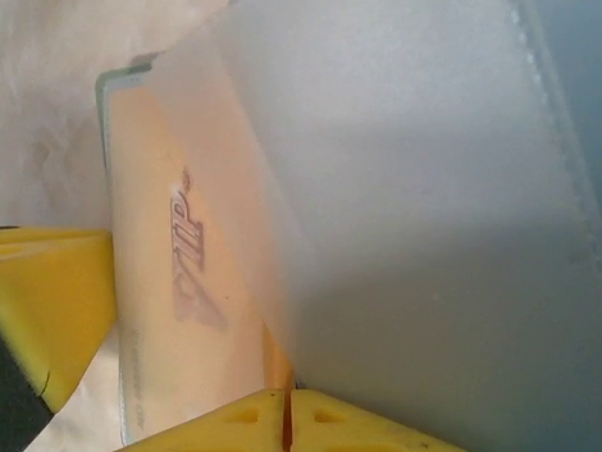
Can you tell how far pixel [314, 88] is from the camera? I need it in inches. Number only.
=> 3.2
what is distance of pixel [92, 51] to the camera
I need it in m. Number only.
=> 0.151
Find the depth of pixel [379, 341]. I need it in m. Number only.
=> 0.081
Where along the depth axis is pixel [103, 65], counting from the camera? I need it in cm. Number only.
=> 14.8
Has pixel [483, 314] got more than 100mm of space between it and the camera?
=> no
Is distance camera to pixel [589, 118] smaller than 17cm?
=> yes
